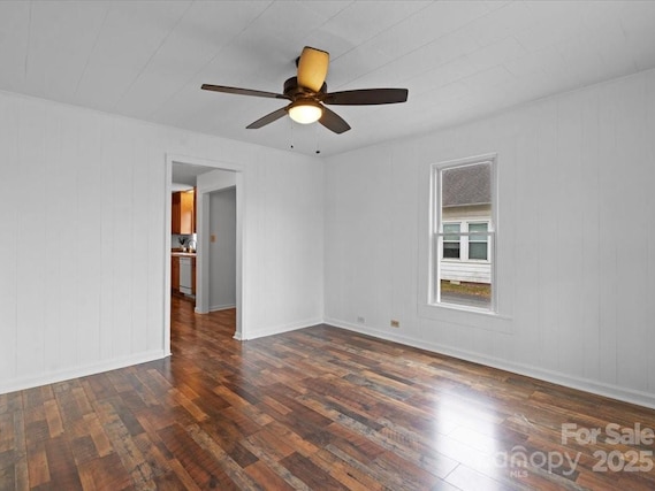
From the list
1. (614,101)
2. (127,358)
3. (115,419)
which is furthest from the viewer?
(127,358)

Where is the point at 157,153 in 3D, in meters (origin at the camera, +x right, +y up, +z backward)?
(-1.94, 1.04, -3.98)

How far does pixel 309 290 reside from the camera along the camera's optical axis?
562cm

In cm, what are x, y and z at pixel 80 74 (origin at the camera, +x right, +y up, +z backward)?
(-198, 137, -278)

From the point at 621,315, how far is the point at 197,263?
6013 mm

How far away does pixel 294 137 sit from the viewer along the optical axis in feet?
15.0

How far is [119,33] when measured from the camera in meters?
2.28

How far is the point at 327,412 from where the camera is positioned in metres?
2.78

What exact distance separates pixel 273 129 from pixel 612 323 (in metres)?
3.86

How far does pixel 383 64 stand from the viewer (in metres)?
2.75

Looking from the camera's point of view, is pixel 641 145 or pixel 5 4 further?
pixel 641 145

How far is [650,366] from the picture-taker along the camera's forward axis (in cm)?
300

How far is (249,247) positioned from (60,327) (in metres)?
2.30

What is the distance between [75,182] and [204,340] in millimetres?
2411

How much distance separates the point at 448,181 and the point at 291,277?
257cm

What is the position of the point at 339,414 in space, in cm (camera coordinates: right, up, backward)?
(8, -130, -275)

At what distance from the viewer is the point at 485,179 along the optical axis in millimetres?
4104

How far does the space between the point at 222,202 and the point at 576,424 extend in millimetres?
5979

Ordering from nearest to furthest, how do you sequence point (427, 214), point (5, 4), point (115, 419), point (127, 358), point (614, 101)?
point (5, 4) → point (115, 419) → point (614, 101) → point (127, 358) → point (427, 214)

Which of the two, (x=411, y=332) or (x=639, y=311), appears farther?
(x=411, y=332)

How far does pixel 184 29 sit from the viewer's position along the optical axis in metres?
2.26

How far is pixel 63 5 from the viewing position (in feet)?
6.54

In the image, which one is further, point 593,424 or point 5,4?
point 593,424
